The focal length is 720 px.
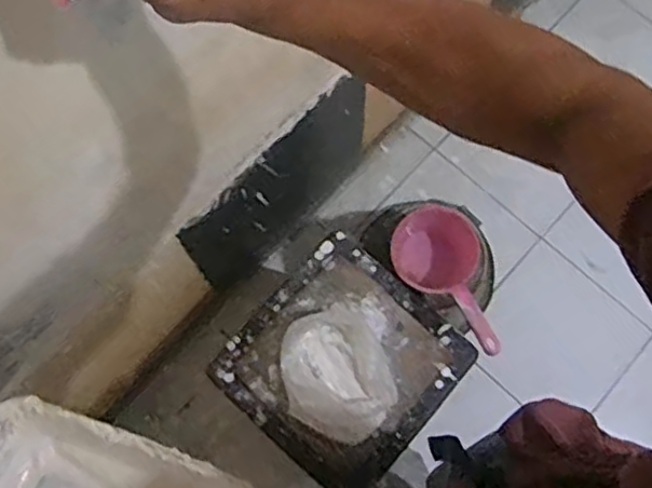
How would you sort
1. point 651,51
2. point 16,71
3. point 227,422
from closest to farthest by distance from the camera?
point 16,71
point 227,422
point 651,51

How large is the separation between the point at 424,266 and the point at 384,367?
23.9 cm

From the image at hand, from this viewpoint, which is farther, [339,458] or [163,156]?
[339,458]

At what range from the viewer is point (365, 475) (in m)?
1.00

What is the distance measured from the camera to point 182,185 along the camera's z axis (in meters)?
0.90

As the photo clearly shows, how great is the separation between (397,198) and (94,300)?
71.0 centimetres

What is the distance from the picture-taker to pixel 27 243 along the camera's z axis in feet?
2.37

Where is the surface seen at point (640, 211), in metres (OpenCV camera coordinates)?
(0.156, -0.016, 0.347)

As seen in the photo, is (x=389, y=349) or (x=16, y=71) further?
(x=389, y=349)

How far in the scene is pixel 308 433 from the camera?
3.307ft

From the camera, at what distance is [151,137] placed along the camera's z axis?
75.9 cm

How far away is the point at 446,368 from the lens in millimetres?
1051

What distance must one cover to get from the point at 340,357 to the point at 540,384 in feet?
1.76

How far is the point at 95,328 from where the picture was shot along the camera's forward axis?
1.00 metres

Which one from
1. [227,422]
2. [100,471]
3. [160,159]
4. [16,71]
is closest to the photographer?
[100,471]

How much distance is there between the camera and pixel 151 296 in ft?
3.54

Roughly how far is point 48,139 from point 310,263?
523mm

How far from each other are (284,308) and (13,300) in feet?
1.34

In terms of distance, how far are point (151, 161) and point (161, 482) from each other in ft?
1.44

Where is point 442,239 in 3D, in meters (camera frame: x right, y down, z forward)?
(0.190, -0.008, 1.164)

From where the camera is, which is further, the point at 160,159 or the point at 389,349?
the point at 389,349

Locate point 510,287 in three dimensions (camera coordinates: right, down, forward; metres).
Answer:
(0.359, 0.085, 1.383)

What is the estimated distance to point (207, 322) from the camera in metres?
1.38
